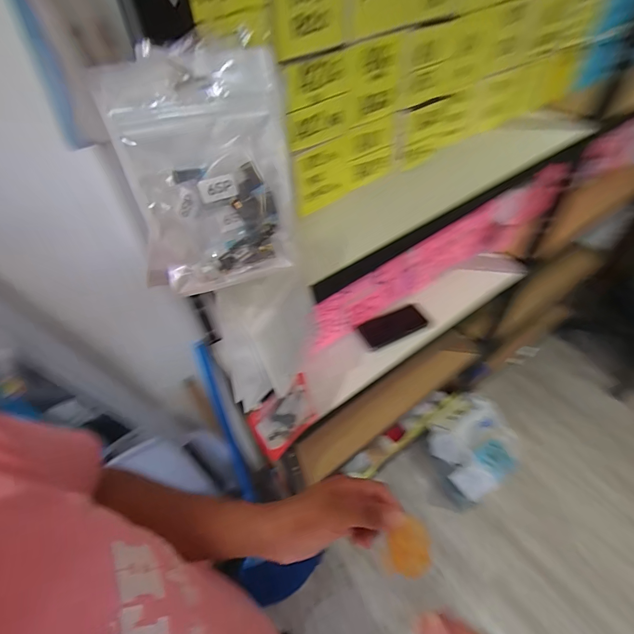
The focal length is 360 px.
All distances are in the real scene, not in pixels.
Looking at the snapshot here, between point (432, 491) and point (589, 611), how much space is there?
0.579 m

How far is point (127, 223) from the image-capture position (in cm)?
51.8

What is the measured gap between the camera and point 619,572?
1.262 meters

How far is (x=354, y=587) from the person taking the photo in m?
1.183

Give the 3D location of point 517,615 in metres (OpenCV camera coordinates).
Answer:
(0.680, 1.016, 1.233)

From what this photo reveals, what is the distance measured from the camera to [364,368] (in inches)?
30.54

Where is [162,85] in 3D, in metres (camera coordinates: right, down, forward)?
(-0.085, -0.128, 0.200)

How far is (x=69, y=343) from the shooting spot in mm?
732

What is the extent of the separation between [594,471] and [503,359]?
0.602 metres

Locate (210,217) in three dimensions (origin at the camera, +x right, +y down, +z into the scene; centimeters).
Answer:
(-7.5, -7.0, 25.7)

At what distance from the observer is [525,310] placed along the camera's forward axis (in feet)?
4.230

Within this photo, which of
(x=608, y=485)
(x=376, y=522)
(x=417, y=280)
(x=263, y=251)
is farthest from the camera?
(x=608, y=485)

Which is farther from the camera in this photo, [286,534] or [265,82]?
[286,534]

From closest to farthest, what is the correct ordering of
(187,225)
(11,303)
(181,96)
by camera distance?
(181,96) → (187,225) → (11,303)

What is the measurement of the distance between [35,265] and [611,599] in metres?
1.856

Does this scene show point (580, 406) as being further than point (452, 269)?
Yes

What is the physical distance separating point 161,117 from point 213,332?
24.20 inches

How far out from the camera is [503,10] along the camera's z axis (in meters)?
0.528

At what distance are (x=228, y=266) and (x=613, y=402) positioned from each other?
1.935 meters

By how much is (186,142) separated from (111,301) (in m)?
0.551

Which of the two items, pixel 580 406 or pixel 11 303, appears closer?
pixel 11 303

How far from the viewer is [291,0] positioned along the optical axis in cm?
35.5

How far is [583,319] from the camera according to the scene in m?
1.660
